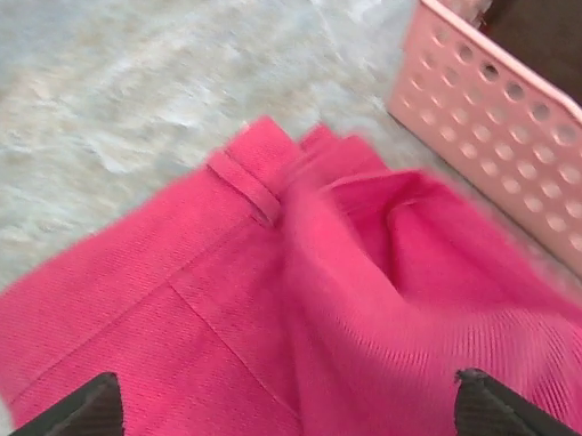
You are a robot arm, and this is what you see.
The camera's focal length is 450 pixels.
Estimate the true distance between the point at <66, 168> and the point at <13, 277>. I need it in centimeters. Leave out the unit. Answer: 6.5
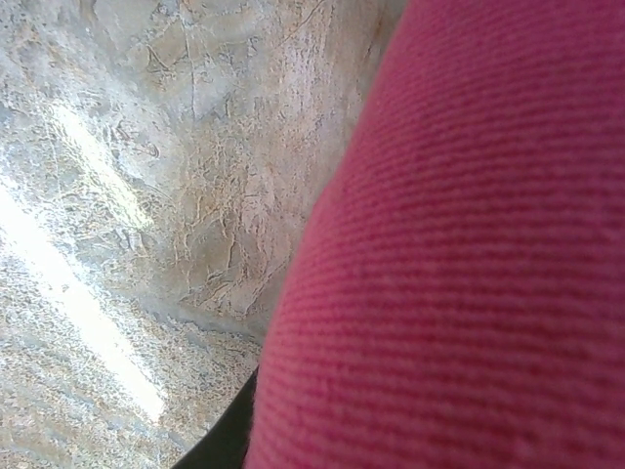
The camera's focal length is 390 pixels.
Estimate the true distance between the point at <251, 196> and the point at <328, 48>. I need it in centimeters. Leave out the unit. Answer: 4.1
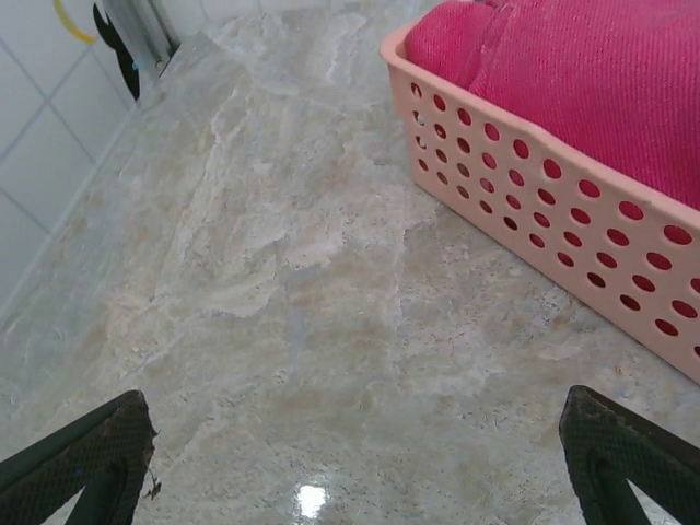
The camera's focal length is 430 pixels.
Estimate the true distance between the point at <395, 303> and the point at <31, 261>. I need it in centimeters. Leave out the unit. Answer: 29.4
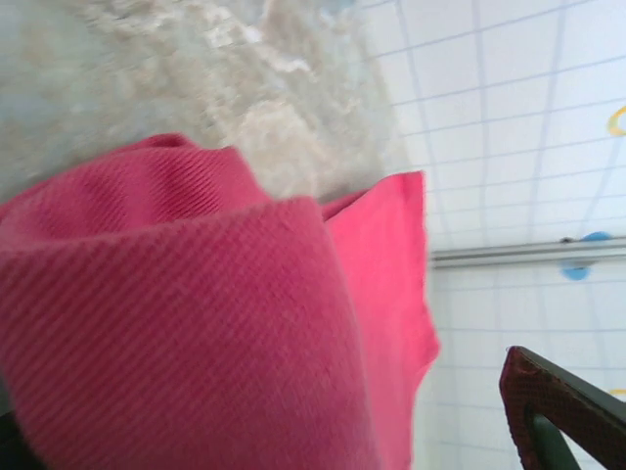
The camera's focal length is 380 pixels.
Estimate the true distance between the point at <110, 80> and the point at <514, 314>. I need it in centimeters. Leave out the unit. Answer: 82.3
